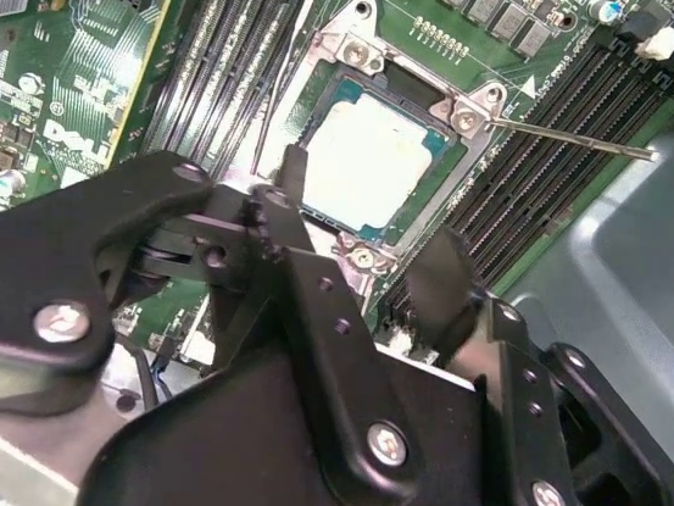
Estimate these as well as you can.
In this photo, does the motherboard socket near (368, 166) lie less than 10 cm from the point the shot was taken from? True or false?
false

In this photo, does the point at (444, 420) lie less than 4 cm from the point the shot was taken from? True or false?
false

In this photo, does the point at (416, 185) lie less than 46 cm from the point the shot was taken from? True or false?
true

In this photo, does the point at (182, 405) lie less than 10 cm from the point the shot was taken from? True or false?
true

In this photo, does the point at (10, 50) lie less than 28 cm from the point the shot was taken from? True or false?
true

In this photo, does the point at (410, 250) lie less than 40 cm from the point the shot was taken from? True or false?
true

